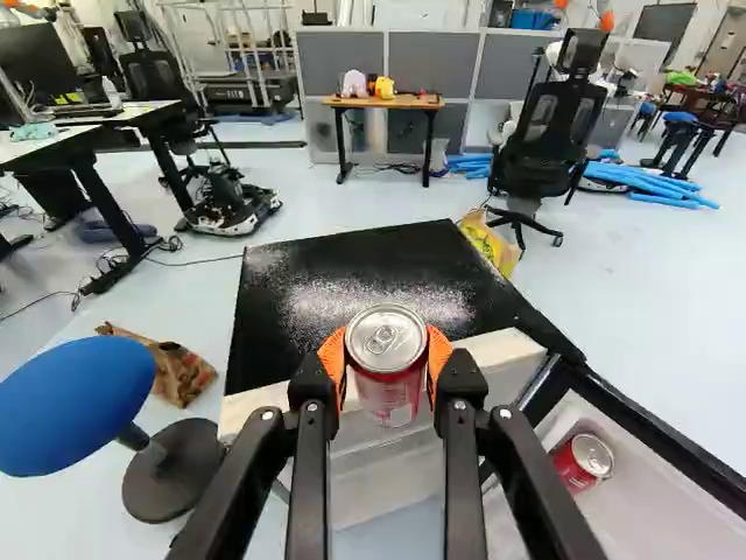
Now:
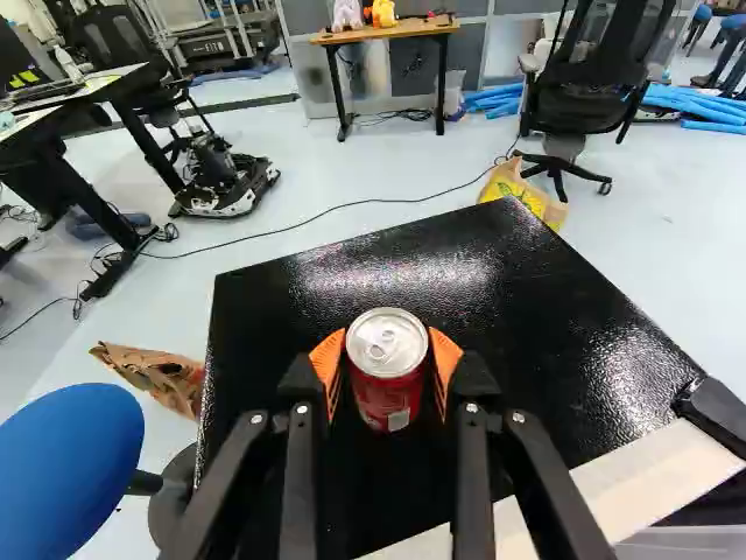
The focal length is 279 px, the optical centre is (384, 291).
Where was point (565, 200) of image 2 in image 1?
[524, 247]
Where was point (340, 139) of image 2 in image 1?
[339, 182]
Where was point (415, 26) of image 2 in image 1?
[409, 101]
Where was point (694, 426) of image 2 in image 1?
[520, 332]
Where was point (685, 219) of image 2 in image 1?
[623, 271]
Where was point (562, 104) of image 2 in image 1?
[519, 171]
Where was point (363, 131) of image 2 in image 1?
[359, 177]
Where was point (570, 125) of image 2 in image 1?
[526, 188]
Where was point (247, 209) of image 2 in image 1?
[249, 230]
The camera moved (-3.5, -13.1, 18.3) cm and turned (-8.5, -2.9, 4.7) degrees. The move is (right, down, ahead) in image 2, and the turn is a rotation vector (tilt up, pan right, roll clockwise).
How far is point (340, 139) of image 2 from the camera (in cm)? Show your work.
Match in image 1: (339, 182)
Lens distortion: small
Without the rotation = (339, 182) rotated by (8.5, 2.9, -4.7) degrees = (340, 136)
Disparity in y = 136 − 139 = -3 px, too small to triangulate
Estimated depth ≈ 244.4 cm
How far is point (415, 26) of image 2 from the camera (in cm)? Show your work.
Match in image 1: (409, 101)
Lens distortion: small
Without the rotation = (409, 101) rotated by (8.5, 2.9, -4.7) degrees = (408, 30)
Disparity in x = 408 − 415 = -7 px, too small to triangulate
Estimated depth ≈ 192.9 cm
